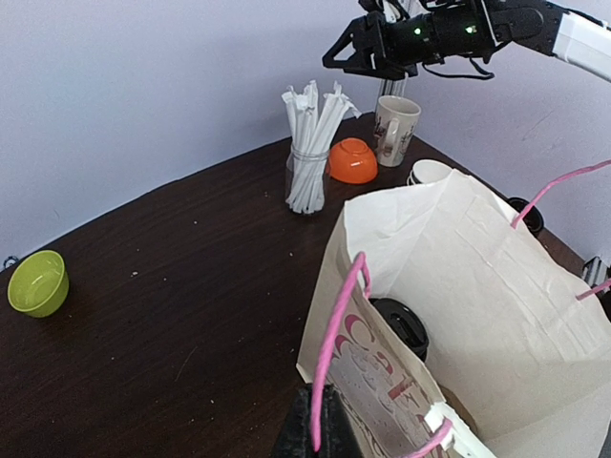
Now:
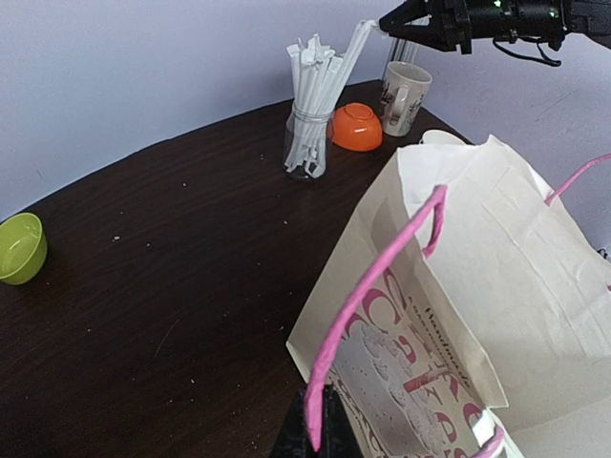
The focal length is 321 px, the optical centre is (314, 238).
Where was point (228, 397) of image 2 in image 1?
[245, 414]
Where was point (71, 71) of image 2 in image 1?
[85, 117]
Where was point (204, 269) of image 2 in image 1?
[219, 300]
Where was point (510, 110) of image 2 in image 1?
[498, 132]
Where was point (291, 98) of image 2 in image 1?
[291, 137]
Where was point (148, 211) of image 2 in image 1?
[163, 248]
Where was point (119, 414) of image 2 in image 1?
[144, 434]
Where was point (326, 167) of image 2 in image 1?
[326, 201]
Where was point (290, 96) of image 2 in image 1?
[290, 135]
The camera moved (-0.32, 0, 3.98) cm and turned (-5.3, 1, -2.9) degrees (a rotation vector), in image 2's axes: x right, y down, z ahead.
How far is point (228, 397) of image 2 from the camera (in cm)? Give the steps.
Match in image 1: (245, 414)
Lens distortion: too large to triangulate
Depth ≈ 30.9 cm
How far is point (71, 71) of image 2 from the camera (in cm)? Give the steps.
Match in image 1: (85, 117)
Lens distortion: too large to triangulate
Depth ≈ 34.7 cm
